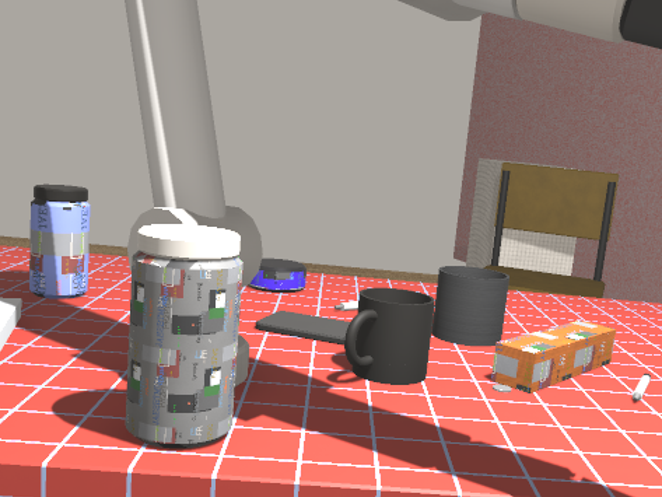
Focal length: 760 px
Q1. Can you see whether the can @ <280, 276> or the mug @ <470, 305> is farther from the camera?
A1. the can

Q2. Is it the case that the surface at <254, 289> lies farther from the camera than the jar @ <184, 335>?
A2. yes

Q3. Is the surface at <437, 342> or is the surface at <245, 233> the farther one from the camera?
A3. the surface at <437, 342>

Q4. which one is more distant the surface at <228, 354> or the surface at <594, 352>
A4. the surface at <594, 352>

Q5. is the surface at <602, 24> nearer to camera compared to the surface at <445, 342>
A5. yes

